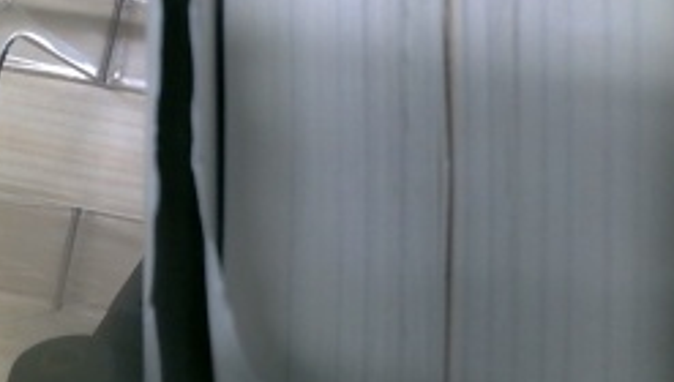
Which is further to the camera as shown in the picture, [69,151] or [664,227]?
[69,151]

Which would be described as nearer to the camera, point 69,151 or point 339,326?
point 339,326

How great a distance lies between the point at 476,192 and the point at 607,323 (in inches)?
0.79

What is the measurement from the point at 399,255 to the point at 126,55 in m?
0.228

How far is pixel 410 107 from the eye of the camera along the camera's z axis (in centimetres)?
6.9

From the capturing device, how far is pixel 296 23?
7.0cm

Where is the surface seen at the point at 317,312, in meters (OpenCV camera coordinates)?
(-0.002, 0.014, 0.068)

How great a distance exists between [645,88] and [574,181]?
1.3 cm

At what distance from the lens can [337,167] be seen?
0.226ft

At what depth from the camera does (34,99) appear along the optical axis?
26.1 centimetres

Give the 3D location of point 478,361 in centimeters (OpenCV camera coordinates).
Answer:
(1.6, 1.9, 6.6)

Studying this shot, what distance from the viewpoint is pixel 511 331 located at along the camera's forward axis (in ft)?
0.217

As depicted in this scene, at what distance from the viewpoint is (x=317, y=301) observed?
68 millimetres

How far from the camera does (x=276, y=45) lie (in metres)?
0.070

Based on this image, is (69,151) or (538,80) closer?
(538,80)

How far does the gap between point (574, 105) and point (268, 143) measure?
0.113ft

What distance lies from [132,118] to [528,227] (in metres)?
0.226

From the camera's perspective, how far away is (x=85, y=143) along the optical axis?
0.259m

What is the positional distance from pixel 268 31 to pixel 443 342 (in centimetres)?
4.1

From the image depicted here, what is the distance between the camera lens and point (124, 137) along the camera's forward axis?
25.9 cm

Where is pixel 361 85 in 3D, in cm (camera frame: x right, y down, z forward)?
(0.3, -1.2, 6.9)
